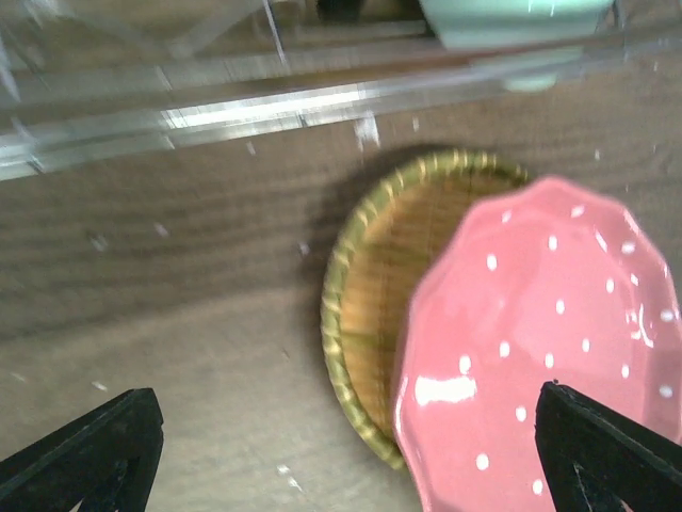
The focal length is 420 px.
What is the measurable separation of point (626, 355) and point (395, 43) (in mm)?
231

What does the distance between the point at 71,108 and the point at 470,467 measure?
0.251 m

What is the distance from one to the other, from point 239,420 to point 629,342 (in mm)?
228

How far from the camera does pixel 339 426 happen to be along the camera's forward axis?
0.215 metres

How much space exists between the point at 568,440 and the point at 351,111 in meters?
0.197

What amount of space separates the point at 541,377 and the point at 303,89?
0.657 feet

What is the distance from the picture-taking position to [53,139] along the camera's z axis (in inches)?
7.21

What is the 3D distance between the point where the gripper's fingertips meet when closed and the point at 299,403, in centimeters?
12.3

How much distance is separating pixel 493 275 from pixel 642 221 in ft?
0.576

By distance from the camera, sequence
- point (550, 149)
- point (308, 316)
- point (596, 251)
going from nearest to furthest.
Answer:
point (308, 316), point (596, 251), point (550, 149)

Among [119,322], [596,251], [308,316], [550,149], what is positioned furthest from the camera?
[550,149]

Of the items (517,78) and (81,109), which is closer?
(81,109)

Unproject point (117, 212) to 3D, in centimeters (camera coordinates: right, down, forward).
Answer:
(-10.4, -2.1, 18.9)

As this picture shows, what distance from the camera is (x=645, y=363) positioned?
25.1cm

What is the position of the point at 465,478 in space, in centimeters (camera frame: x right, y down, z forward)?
(5.8, 10.5, 19.9)

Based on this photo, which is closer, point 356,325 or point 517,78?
point 356,325

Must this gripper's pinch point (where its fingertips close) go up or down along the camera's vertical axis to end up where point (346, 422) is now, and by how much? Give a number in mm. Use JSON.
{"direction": "down", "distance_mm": 50}

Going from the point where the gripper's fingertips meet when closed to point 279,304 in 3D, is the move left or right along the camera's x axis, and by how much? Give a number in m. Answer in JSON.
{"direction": "left", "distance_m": 0.034}

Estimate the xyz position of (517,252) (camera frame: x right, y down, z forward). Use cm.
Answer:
(9.0, -0.4, 21.8)

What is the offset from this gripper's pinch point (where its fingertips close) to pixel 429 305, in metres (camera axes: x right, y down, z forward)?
(0.038, -0.014, 0.096)

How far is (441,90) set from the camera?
256mm

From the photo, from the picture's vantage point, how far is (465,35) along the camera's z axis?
217 mm

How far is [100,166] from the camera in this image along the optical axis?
188mm

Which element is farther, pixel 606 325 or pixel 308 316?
pixel 606 325

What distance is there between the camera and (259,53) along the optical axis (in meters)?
0.218

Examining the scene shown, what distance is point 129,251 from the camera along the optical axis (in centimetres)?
18.9

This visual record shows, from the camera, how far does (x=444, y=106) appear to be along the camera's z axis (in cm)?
25.6
